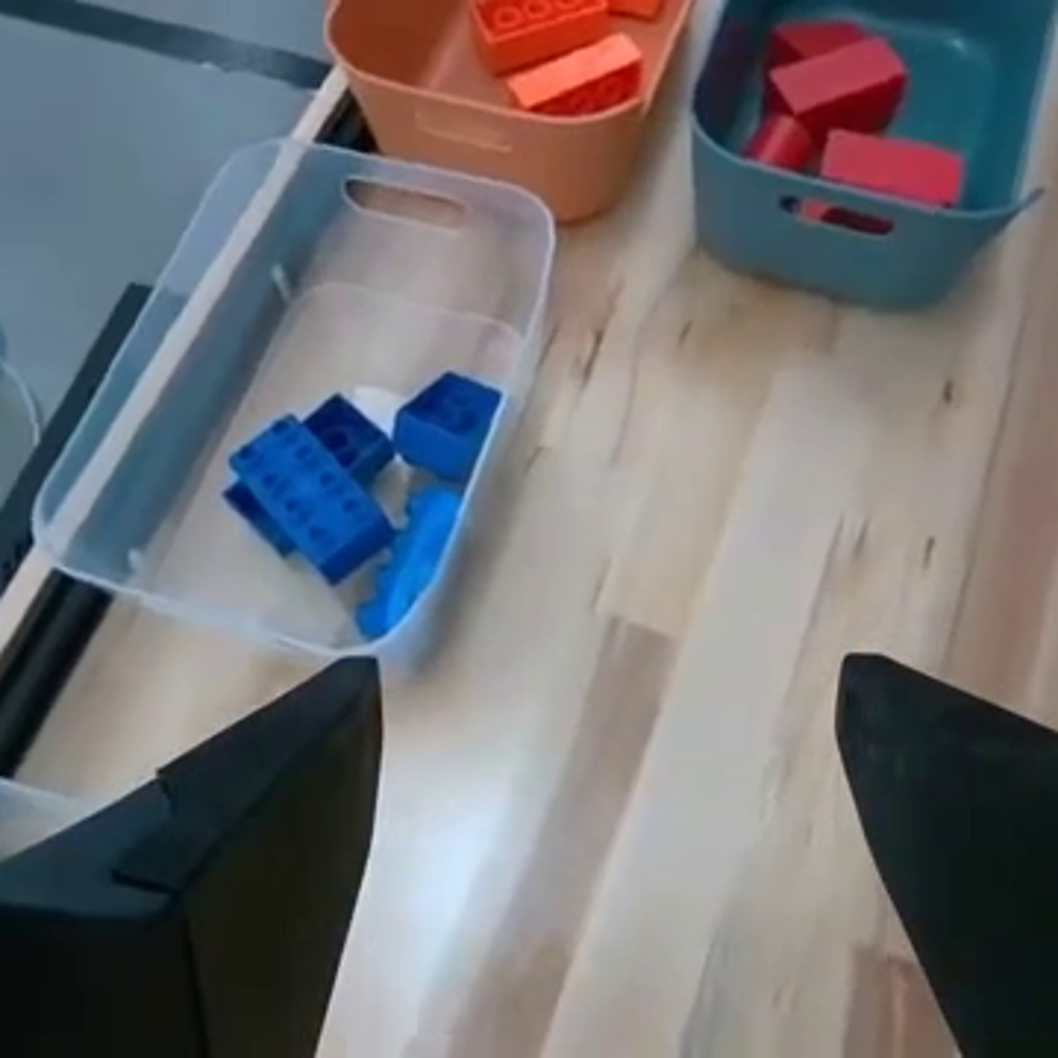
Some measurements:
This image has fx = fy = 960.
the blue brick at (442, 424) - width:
1.4 in.
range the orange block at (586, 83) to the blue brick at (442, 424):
7.7 in.
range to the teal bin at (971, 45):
19.0 in.
